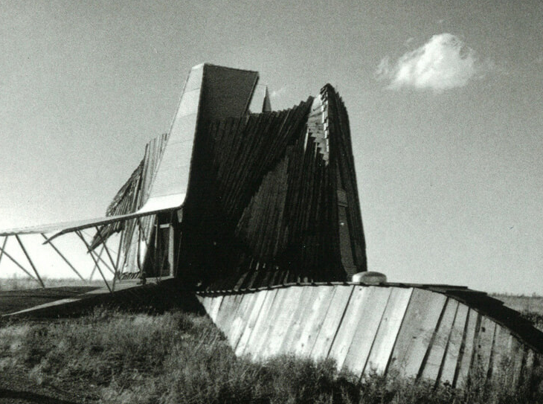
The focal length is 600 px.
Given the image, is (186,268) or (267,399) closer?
(267,399)

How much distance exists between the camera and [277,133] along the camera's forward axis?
17845mm

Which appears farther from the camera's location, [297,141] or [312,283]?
[297,141]

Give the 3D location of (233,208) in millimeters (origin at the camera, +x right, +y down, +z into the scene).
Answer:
(-1107, 199, 17518)

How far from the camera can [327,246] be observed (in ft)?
55.1

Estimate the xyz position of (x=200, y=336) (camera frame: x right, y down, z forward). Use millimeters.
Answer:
(-1405, 2666, 11668)

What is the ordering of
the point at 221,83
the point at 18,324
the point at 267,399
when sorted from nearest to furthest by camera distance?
the point at 267,399, the point at 18,324, the point at 221,83

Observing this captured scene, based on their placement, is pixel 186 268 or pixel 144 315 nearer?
pixel 144 315

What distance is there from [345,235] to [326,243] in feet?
5.83

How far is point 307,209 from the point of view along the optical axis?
16785 millimetres

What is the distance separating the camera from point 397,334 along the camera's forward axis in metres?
7.81

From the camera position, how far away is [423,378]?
274 inches

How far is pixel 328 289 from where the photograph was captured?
9.95 metres

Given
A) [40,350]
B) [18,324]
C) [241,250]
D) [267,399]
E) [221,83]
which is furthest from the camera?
[221,83]

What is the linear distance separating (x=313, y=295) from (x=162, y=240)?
374 inches

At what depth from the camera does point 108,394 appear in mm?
6868

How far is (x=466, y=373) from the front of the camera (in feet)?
22.1

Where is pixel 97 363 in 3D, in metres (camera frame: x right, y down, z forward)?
(-2.59, 2.41, 8.69)

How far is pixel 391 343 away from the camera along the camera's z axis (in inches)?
306

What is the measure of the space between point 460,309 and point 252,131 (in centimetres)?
1179

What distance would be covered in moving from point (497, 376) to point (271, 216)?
421 inches

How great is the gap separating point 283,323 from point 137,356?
2.66 m

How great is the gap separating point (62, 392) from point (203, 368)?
1736 millimetres
